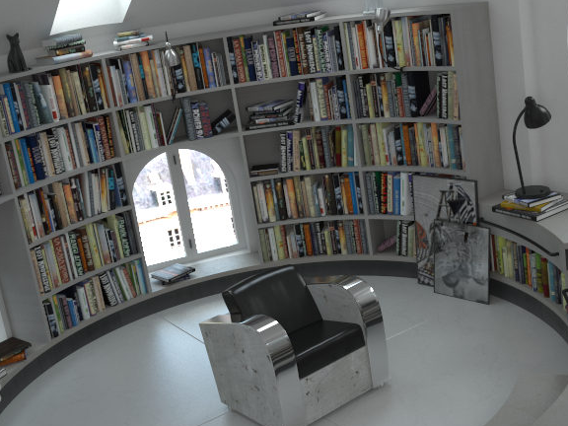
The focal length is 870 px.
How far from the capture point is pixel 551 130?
19.7 feet

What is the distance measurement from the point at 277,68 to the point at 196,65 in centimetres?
62

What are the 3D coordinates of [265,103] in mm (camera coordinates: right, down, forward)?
(-146, -884, 7002)

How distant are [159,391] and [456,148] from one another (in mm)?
2653

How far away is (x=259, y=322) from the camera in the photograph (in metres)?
4.83

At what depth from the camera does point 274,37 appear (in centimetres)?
664

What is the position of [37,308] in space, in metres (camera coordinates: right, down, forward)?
(-1.73, 0.67, 6.21)

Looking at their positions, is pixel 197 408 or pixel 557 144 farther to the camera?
pixel 557 144

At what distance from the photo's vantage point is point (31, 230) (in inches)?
241

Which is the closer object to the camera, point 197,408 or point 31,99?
point 197,408

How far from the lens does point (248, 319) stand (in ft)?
16.1

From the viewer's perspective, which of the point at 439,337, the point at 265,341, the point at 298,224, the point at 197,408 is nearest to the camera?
the point at 265,341

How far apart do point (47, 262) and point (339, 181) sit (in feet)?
7.51

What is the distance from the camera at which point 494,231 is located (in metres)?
6.08

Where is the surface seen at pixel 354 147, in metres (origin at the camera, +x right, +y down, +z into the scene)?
(0.55, -0.51, 6.77)

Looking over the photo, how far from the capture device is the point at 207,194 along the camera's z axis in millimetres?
34113

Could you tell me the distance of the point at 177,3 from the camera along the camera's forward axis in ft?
21.7

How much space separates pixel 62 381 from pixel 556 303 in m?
3.34

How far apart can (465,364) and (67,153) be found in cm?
318

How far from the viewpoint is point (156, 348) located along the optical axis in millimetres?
6318

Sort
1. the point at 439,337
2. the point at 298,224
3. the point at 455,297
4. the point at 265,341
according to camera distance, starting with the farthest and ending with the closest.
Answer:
the point at 298,224, the point at 455,297, the point at 439,337, the point at 265,341

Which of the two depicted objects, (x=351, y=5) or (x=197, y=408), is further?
(x=351, y=5)

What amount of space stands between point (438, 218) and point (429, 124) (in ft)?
2.29
